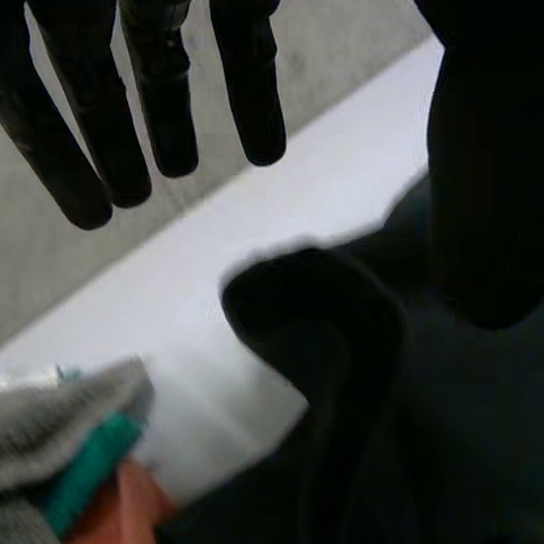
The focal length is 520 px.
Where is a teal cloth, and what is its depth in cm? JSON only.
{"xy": [69, 492], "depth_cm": 20.3}
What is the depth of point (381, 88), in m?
0.649
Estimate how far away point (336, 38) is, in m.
0.641
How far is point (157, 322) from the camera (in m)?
0.422
